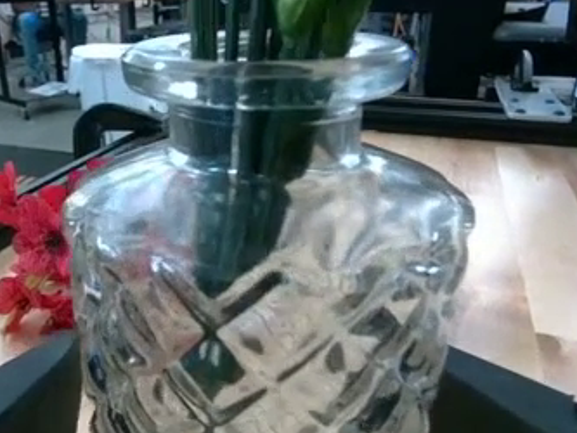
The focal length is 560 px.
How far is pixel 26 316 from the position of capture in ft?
0.790

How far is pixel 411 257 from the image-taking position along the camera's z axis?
6.9cm

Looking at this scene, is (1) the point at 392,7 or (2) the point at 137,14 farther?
(2) the point at 137,14

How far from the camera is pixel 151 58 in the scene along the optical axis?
6.7 cm

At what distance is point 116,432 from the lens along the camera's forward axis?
0.258 ft

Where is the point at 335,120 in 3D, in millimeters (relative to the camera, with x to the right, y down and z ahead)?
(5, -11, 68)

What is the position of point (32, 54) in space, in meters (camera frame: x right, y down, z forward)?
(-1.937, -1.237, 4.062)

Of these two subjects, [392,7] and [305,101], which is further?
[392,7]

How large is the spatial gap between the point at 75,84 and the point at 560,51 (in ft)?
8.830

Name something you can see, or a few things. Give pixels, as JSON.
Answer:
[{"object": "clear vase", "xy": [262, 329]}]

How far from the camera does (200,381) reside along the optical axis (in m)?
0.069

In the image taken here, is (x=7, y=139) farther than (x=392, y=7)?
Yes

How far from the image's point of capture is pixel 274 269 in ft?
0.212

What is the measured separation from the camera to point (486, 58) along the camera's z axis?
85.5 cm

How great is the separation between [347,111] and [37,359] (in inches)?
2.34

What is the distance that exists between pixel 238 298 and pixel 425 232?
0.079ft

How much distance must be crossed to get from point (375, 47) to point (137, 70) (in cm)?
2.8

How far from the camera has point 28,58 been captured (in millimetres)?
4073
